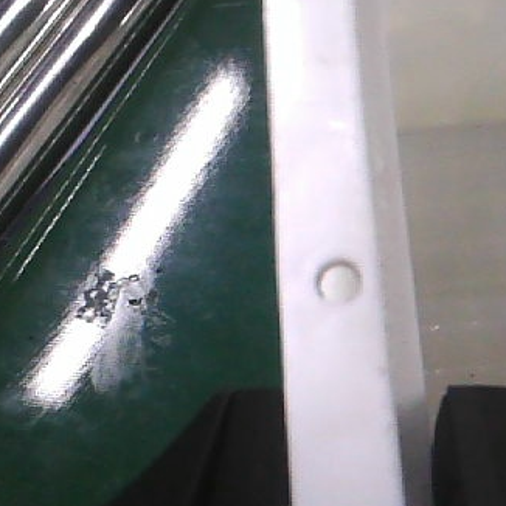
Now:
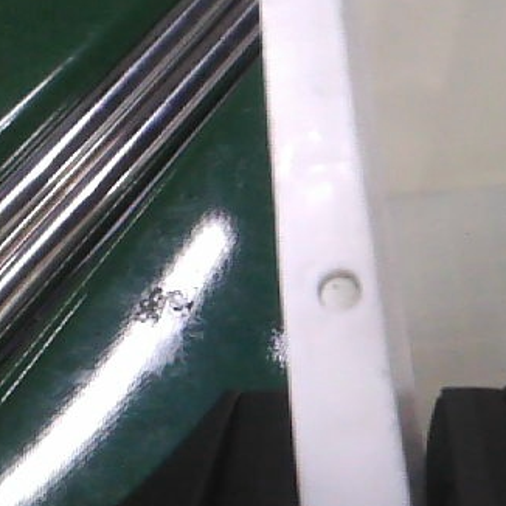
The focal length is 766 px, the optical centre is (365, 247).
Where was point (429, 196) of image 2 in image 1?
[449, 127]
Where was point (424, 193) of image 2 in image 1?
[444, 124]
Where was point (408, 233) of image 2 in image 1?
[428, 167]
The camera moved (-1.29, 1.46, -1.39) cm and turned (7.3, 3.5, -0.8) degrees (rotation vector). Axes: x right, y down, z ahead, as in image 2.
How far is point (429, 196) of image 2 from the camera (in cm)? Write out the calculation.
In image 1: (449, 127)
Lens distortion: small
With the camera's turn undone = (449, 127) rotated by (-7.3, -3.5, 0.8) degrees = (402, 227)
Disparity in y = 227 - 196 = 31 px
Pixels from centre = 227 - 247 = -20 px
Depth = (focal length * move down - pixels from centre * move ahead) / disparity = (766 * 1.46 - (-20) * (-1.39)) / 31 = (1118.36 - 27.8) / 31 = 1090.56 / 31 = 35.2 cm
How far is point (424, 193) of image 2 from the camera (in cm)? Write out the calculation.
In image 1: (444, 124)
Lens distortion: small
With the camera's turn undone = (444, 124) rotated by (-7.3, -3.5, 0.8) degrees = (397, 224)
Disparity in y = 224 - 193 = 31 px
Pixels from centre = 224 - 247 = -23 px
Depth = (focal length * move down - pixels from centre * move ahead) / disparity = (766 * 1.46 - (-23) * (-1.39)) / 31 = (1118.36 - 31.97) / 31 = 1086.39 / 31 = 35.0 cm
